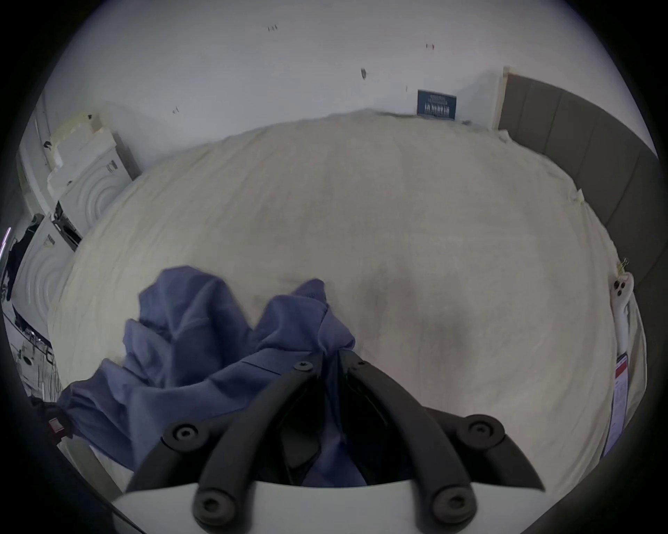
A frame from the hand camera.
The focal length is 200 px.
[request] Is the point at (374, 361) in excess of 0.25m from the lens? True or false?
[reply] false
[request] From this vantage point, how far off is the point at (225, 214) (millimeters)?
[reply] 271mm
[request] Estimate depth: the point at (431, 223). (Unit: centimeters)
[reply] 21.4cm
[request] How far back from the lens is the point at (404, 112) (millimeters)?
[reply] 639mm
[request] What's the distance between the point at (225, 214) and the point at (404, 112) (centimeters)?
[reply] 83.0cm
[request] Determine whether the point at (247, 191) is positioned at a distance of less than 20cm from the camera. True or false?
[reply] false
